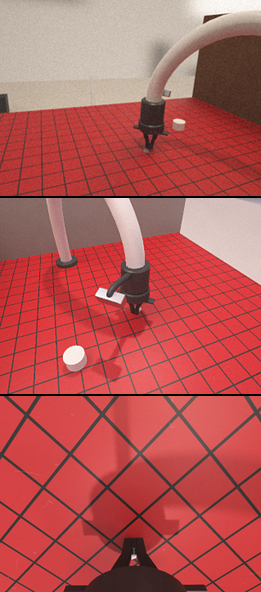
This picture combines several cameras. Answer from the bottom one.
Operator: Tell me the distance from the camera to the surface at x=79, y=414. Use cm.
Robot: 13.1 centimeters.
Operator: From where this photo was taken, how far away is the surface at x=210, y=421, in cm?
Robot: 13.2 centimeters.
Operator: What depth would a depth sensor at the camera report for the surface at x=94, y=403, in cm?
Robot: 12.8 centimeters.
Operator: What distance separates the surface at x=10, y=571 from the camera, in cm?
Robot: 19.8 centimeters.
Operator: Looking at this photo, what's the depth of the surface at x=222, y=428, in cm?
Robot: 13.4 centimeters.
Operator: What distance is there between the surface at x=94, y=403 and the surface at x=210, y=421, in cm?
Robot: 10.9 centimeters.
Operator: Now find how far the surface at x=222, y=428 is from the surface at x=79, y=414. Use cm.
Robot: 13.6 centimeters.
